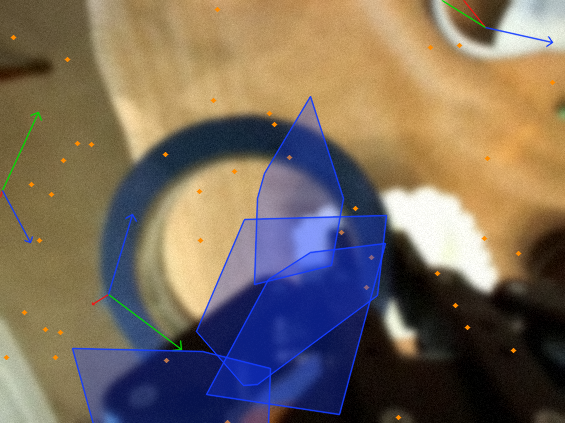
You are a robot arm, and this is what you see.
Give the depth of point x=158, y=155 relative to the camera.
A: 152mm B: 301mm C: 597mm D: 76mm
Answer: A
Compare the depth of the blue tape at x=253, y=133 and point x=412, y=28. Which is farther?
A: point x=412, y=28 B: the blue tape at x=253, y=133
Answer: A
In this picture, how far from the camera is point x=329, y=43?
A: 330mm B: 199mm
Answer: A
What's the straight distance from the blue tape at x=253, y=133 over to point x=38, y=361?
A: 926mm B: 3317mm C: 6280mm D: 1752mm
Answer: D
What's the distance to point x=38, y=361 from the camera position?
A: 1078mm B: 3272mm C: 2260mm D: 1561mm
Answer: D
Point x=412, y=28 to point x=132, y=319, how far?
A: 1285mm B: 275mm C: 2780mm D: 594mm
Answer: B
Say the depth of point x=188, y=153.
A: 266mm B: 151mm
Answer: B
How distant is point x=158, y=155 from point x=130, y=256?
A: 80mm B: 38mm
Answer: B
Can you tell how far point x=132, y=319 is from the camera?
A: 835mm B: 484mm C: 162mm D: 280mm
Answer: C
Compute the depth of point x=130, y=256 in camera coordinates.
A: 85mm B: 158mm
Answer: B
